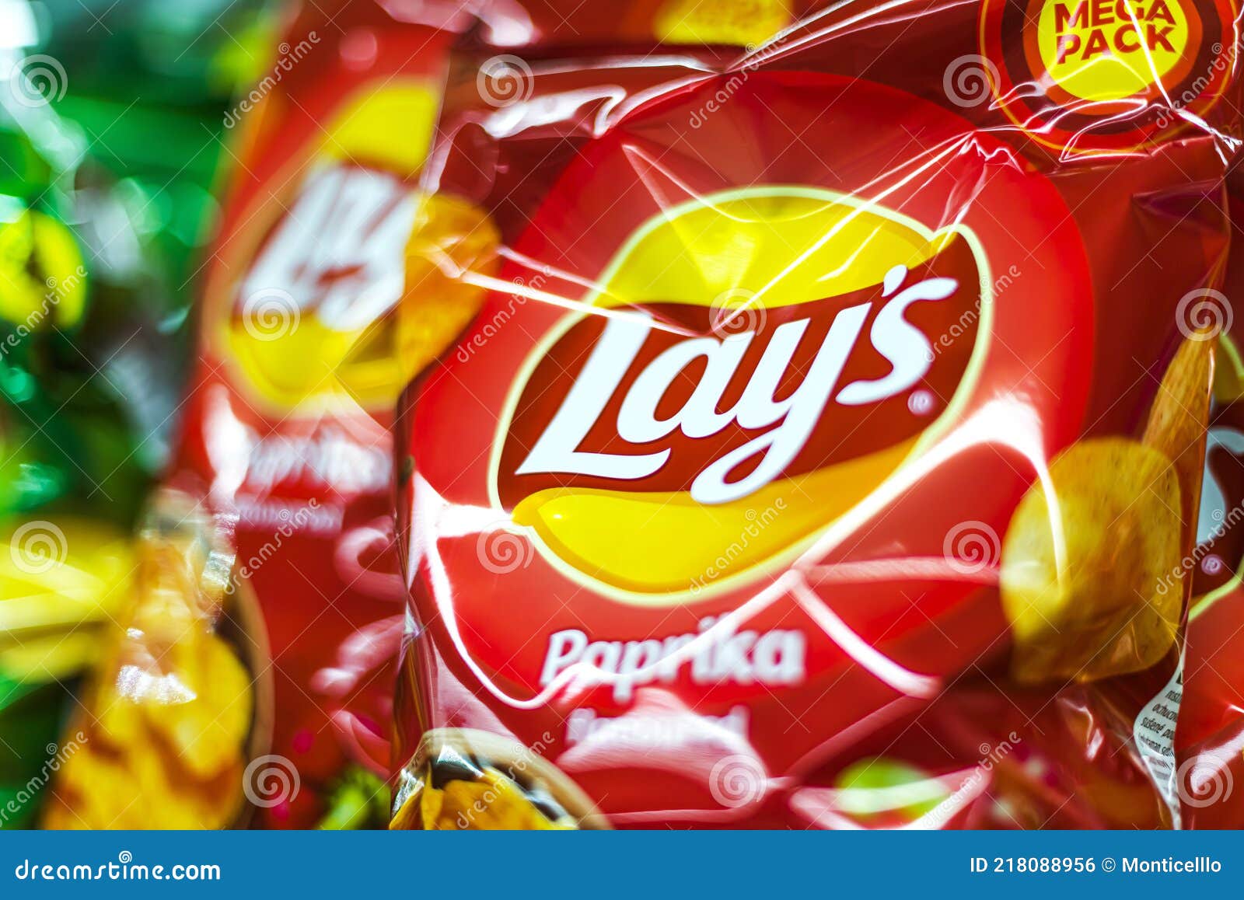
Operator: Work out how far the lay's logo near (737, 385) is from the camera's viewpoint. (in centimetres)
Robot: The camera is 35.3 cm from the lay's logo near (737, 385).
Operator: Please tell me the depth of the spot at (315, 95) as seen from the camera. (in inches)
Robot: It's roughly 15.6 in from the lens.
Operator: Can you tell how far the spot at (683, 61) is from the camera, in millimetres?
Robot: The depth is 369 mm.
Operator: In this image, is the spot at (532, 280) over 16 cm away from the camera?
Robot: Yes
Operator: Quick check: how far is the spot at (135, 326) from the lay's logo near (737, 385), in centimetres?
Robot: Approximately 16.8 cm.
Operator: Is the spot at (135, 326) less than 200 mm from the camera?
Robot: No
